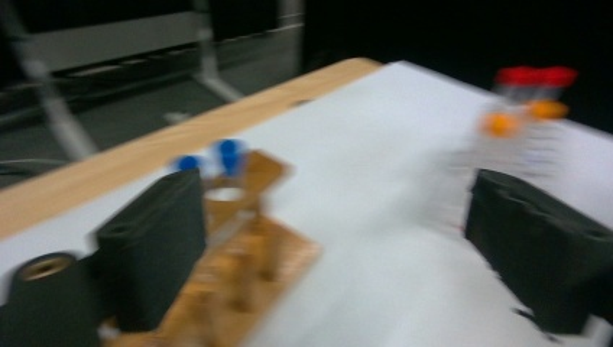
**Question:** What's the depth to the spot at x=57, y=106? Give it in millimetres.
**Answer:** 1328mm

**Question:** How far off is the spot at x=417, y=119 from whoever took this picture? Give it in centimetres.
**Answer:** 46.0cm

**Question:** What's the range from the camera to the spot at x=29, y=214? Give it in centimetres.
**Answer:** 30.6cm

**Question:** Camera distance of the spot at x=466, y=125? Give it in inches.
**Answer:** 18.0in

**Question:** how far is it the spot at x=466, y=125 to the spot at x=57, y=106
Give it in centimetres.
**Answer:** 157.8cm

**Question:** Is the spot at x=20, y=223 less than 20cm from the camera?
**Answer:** No

